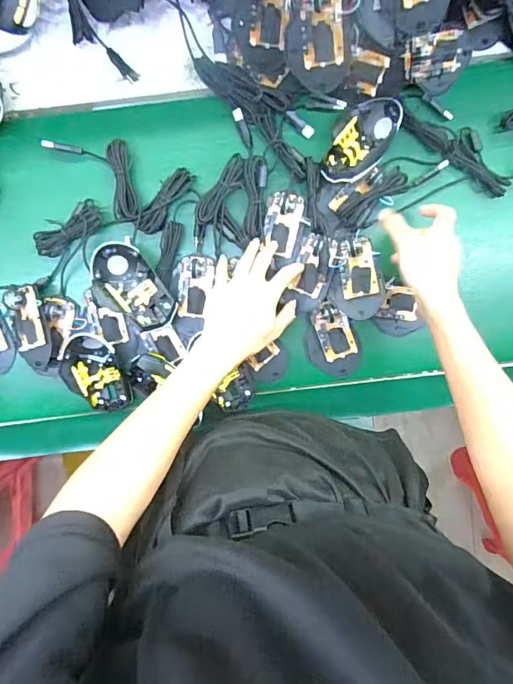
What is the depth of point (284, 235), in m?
0.550
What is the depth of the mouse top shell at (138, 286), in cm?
55.7
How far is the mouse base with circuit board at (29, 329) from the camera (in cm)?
56.8
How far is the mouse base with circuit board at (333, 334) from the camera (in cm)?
59.4
